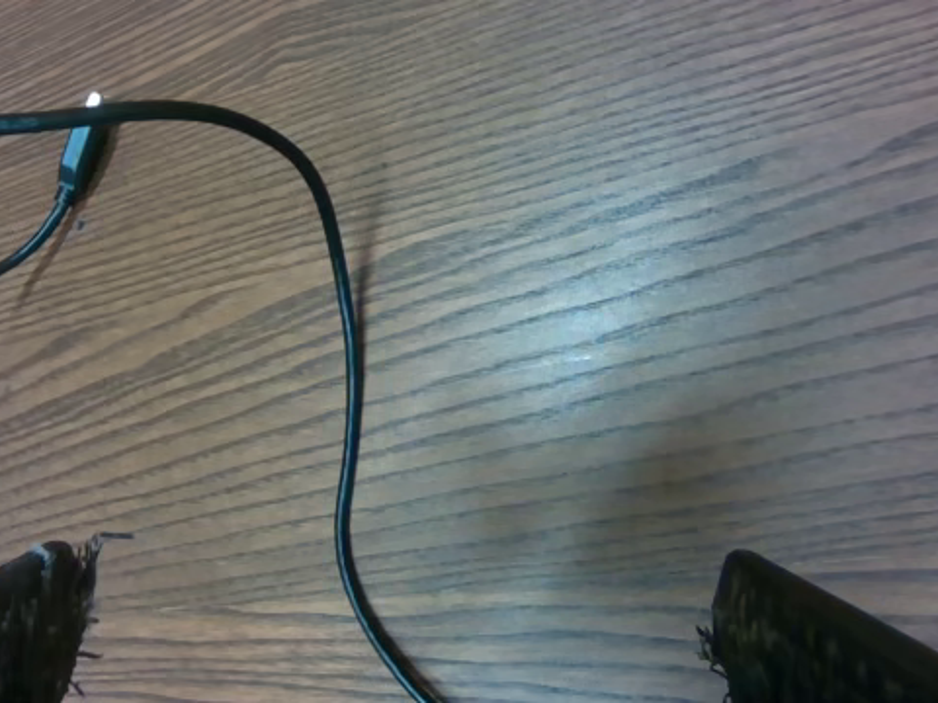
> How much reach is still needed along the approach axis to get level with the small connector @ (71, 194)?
Only counting the approach direction, the small connector @ (71, 194) is forward of the fingertip plane by 19.7 centimeters.
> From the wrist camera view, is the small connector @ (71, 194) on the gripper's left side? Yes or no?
yes
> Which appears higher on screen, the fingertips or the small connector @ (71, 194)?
In the shot, the small connector @ (71, 194) appears higher than the fingertips.
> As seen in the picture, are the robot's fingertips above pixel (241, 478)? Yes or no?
No.
